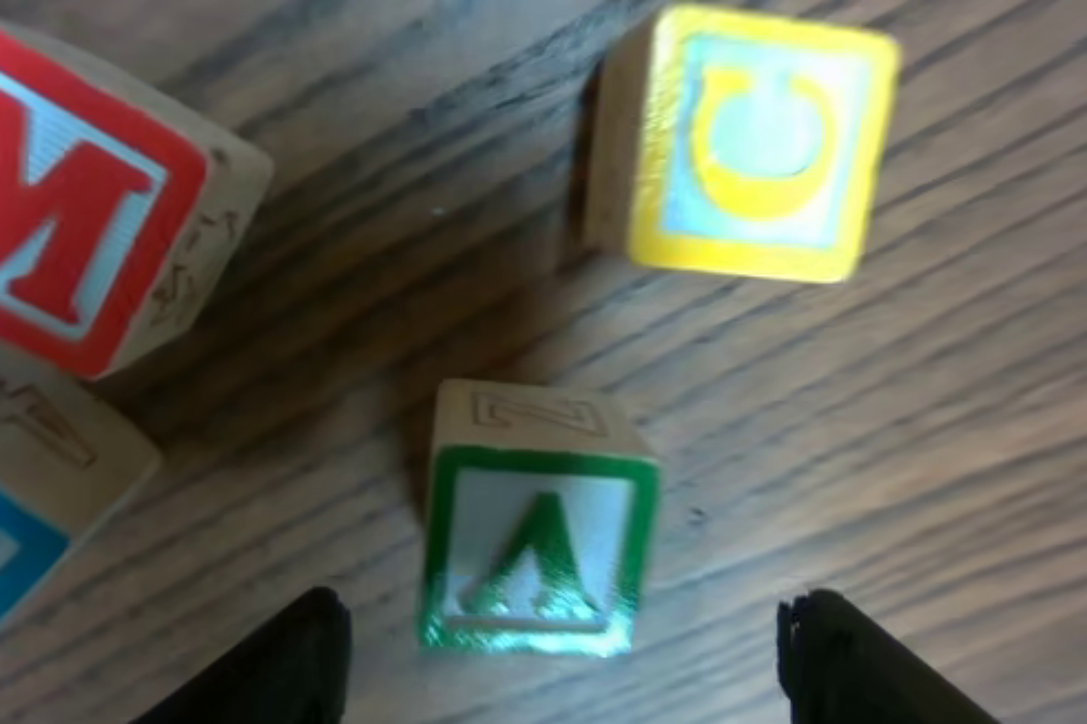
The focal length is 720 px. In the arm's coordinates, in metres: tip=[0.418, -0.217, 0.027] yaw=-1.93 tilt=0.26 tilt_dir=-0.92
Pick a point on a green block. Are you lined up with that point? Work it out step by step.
Green block: at (534, 547)
Where the gripper would land: (554, 620)
Offset right in the picture ~ -0.003 m
Offset up in the picture ~ 0.011 m
Picture right, in the arm's axes = (cos(yaw), sin(yaw)) = (cos(-1.93), sin(-1.93)) = (-0.352, -0.936)
Picture up, in the arm's axes = (-sin(yaw), cos(yaw)) = (0.936, -0.352)
Move = offset right * picture right + offset up * picture up = -0.003 * (-0.352, -0.936) + 0.011 * (0.936, -0.352) = (0.011, -0.001) m
New position = tip + move = (0.418, -0.217) + (0.011, -0.001) = (0.429, -0.218) m
Distance to move = sqrt(0.011**2 + (-0.001)**2) = 0.011 m
Lined up (within 0.02 m)? 0.011 < 0.02, so yes
